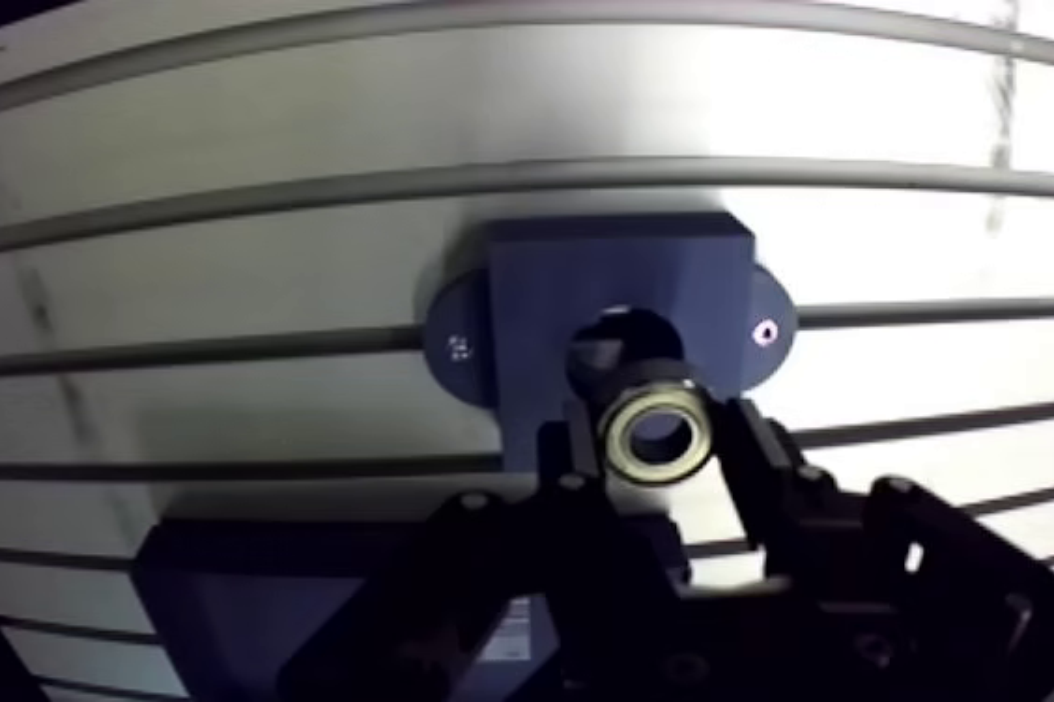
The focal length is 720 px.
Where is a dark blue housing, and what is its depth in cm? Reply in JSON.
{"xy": [550, 299], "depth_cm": 19.9}
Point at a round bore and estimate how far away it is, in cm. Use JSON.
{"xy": [621, 340], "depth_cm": 20.1}
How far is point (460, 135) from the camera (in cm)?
20.0
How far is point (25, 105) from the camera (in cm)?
18.3
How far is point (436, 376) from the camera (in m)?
0.22
